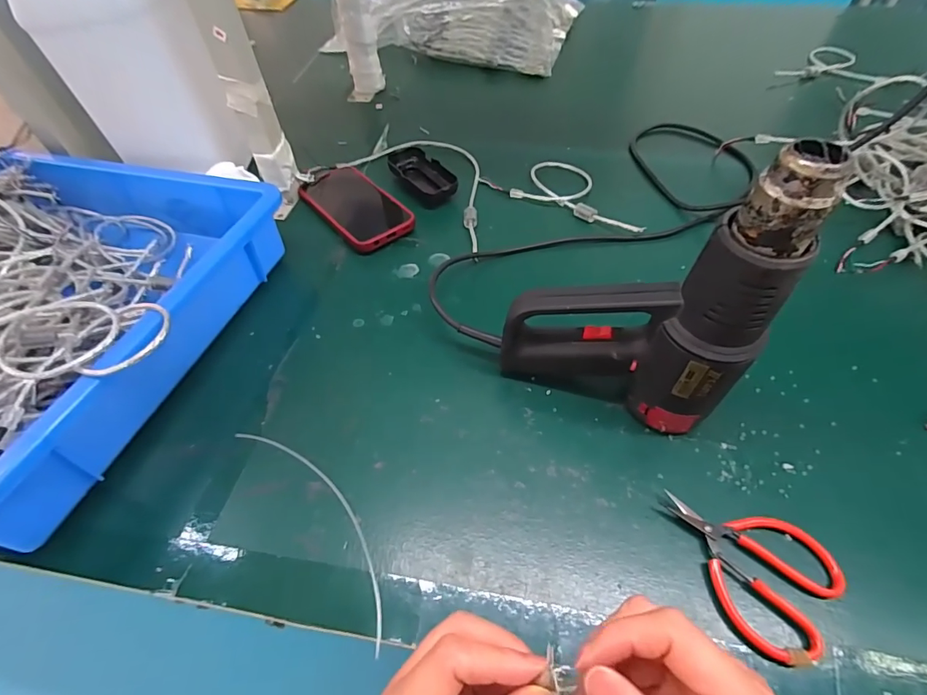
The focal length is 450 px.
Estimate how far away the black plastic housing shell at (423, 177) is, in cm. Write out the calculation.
Endpoints: (393, 152), (447, 201)
Real size: about 9.6 cm
Size in pixels = sqrt((447 - 393)^2 + (201 - 152)^2) = 73 px
Distance = focal length * real size / size in pixels = 450 * 9.6 / 73 = 59.2 cm
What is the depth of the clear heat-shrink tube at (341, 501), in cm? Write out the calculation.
Endpoints: (236, 432), (379, 657)
Real size: about 20.0 cm
Size in pixels = sqrt((379 - 236)^2 + (657 - 432)^2) = 267 px
Distance = focal length * real size / size in pixels = 450 * 20.0 / 267 = 33.7 cm
